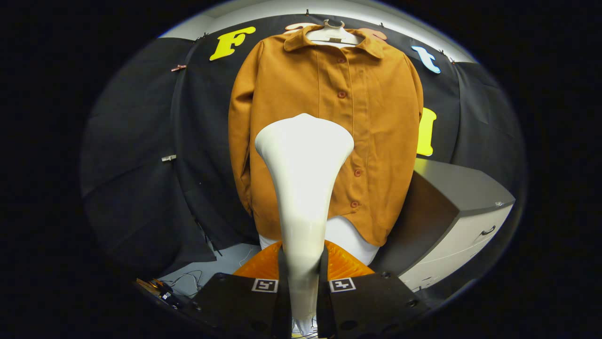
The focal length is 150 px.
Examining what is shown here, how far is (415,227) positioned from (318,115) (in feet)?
1.06

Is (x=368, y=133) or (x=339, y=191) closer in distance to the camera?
(x=368, y=133)

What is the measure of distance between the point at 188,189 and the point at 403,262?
3.722 ft

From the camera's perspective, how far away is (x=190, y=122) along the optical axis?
64.2cm

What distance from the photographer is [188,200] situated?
0.81 meters

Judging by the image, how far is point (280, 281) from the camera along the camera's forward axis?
0.233 ft

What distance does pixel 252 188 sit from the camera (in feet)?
1.05

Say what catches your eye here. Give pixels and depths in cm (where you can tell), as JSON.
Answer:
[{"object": "shirt", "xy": [376, 117], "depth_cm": 25.4}, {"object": "pale hanger", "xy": [335, 34]}, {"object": "steamer", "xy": [304, 174], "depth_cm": 11.9}, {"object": "pale floor", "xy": [230, 261], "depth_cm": 97.5}, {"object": "cabinet", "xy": [461, 207]}, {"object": "small handle", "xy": [486, 233]}]

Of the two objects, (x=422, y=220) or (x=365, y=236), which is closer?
(x=422, y=220)

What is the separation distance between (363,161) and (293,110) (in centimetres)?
17.6

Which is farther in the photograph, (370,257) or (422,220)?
(370,257)

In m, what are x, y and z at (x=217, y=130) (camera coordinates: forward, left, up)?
(0.661, 0.444, 0.266)

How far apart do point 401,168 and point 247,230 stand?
3.453 ft

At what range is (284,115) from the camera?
0.27 meters

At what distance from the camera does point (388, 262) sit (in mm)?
309

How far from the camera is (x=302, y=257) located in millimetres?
104

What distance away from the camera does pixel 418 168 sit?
0.906 feet

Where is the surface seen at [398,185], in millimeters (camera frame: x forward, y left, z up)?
(279, -195, -22)
